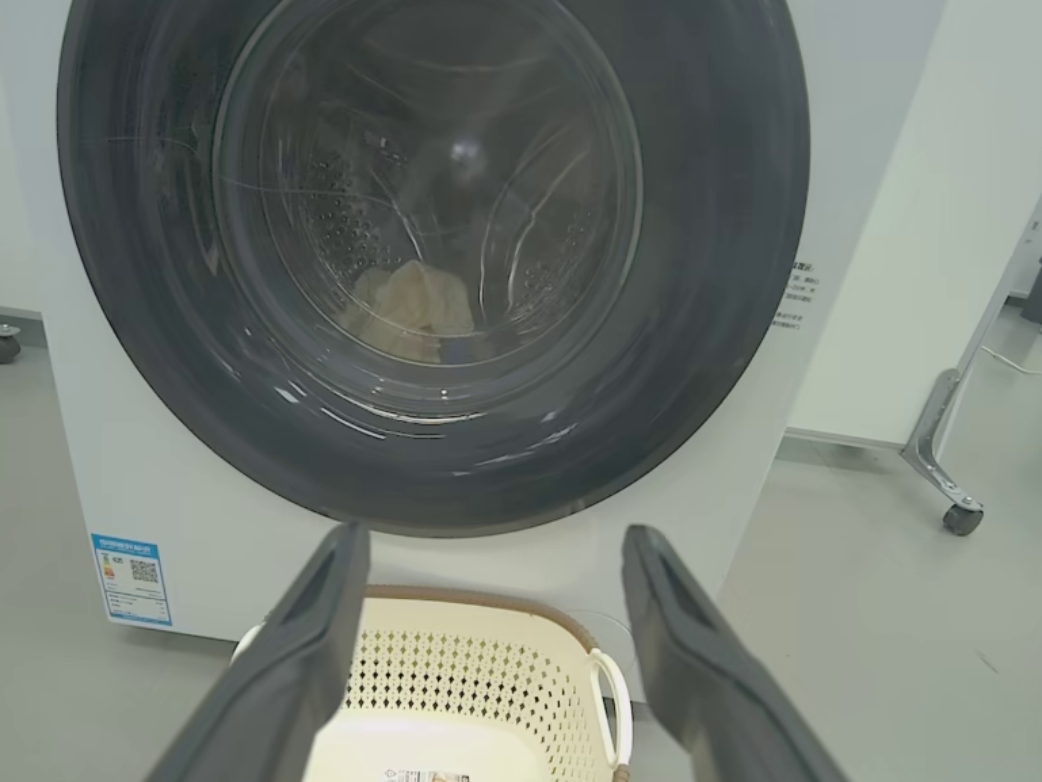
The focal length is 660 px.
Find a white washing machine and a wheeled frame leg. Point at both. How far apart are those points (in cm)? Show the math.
White washing machine: at (476, 175), depth ≈ 45.4 cm
Wheeled frame leg: at (964, 514), depth ≈ 107.3 cm
Gap in the image plane ≈ 84.6 cm
Depth gap = 107.3 - 45.4 = 61.9 cm
Straight-line distance = √(gap in the image plane² + depth gap²) = √(84.6² + 61.9²) = 104.8 cm
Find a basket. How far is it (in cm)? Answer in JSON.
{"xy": [465, 744], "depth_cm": 59.6}
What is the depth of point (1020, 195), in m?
1.00
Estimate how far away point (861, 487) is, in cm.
118.6
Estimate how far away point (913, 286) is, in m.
1.07
